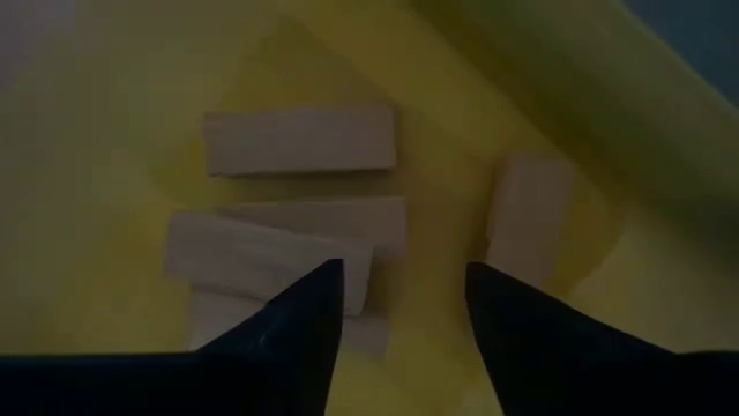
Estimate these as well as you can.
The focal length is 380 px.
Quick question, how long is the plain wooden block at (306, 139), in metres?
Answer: about 0.073 m
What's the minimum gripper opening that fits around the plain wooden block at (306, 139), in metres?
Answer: about 0.024 m
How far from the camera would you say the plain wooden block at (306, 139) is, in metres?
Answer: about 0.144 m
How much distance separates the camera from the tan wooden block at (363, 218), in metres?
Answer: about 0.140 m
